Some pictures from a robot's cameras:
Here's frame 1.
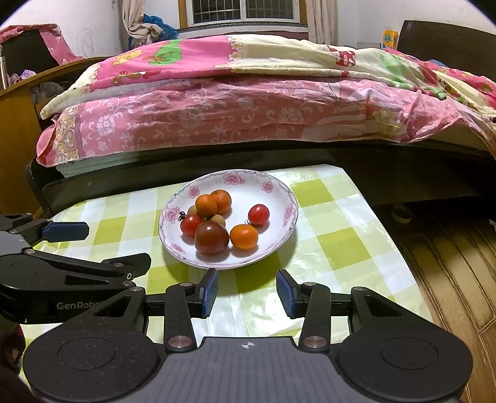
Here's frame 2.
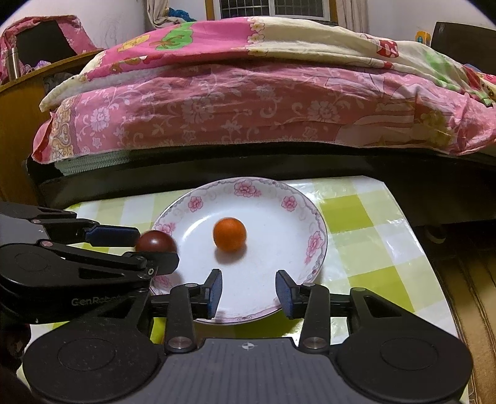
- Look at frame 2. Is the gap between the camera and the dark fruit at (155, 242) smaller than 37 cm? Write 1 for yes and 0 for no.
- 1
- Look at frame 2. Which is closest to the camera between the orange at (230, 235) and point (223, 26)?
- the orange at (230, 235)
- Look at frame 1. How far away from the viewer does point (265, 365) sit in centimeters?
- about 4.9 cm
